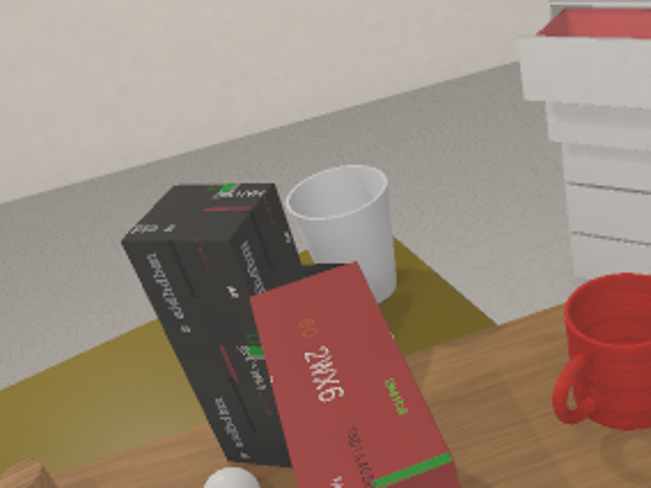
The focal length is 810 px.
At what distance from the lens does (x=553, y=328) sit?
2.124 feet

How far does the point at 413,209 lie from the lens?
2636 millimetres

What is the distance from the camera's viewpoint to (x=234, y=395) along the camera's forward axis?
22.37 inches

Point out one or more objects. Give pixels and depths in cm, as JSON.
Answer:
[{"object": "mug", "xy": [624, 374], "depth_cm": 51.3}, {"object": "box", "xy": [209, 308], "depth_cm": 52.4}]

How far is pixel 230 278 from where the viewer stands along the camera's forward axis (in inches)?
19.71

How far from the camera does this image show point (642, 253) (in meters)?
1.94

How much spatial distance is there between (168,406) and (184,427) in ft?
0.11

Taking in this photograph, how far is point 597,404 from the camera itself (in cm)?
54.1

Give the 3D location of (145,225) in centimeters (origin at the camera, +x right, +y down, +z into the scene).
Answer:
(-11.1, -1.0, 52.3)

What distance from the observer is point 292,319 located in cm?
41.3

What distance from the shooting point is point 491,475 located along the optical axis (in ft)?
1.77

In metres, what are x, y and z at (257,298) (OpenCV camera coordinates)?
(-0.035, 0.030, 0.436)
